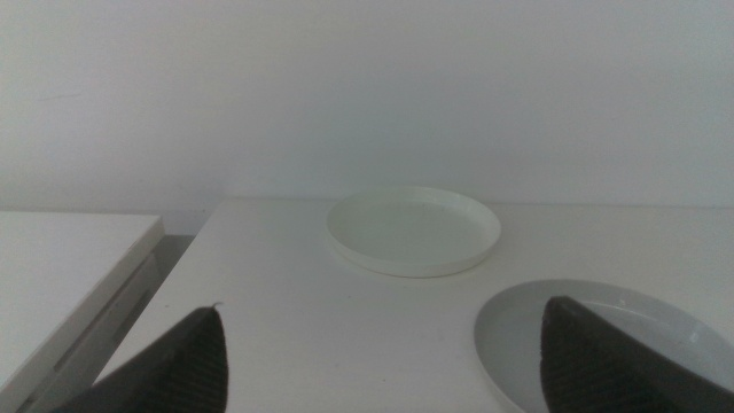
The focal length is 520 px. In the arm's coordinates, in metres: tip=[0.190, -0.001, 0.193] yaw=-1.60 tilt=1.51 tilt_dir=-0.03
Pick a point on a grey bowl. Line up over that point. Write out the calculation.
Grey bowl: at (517, 337)
Spot straight below the gripper: below the picture
Offset right in the picture: about 0.118 m
Offset up in the picture: about 0.224 m
Picture right, in the arm's axes = (cos(yaw), sin(yaw)) = (cos(-1.60), sin(-1.60)) = (-0.029, -1.000)
Picture up, in the arm's axes = (-sin(yaw), cos(yaw)) = (1.000, -0.029)
Move = offset right * picture right + offset up * picture up = 0.118 * (-0.029, -1.000) + 0.224 * (1.000, -0.029) = (0.221, -0.124) m
Target = tip + move = (0.190, -0.001) + (0.221, -0.124) = (0.411, -0.125) m
Distance to move = sqrt(0.221^2 + (-0.124)^2) = 0.253 m
Lined up before moving (within 0.02 m)? 0.253 >= 0.02, so no
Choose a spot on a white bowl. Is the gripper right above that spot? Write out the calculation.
White bowl: at (414, 230)
Spot straight below the gripper: below the picture
Offset right in the picture: about 0.054 m
Offset up in the picture: about 0.405 m
Picture right, in the arm's axes = (cos(yaw), sin(yaw)) = (cos(-1.60), sin(-1.60)) = (-0.029, -1.000)
Picture up, in the arm's axes = (-sin(yaw), cos(yaw)) = (1.000, -0.029)
Move = offset right * picture right + offset up * picture up = 0.054 * (-0.029, -1.000) + 0.405 * (1.000, -0.029) = (0.403, -0.066) m
Target = tip + move = (0.190, -0.001) + (0.403, -0.066) = (0.593, -0.067) m
Distance to move = sqrt(0.403^2 + (-0.066)^2) = 0.408 m
Lined up (within 0.02 m)? 0.408 >= 0.02, so no
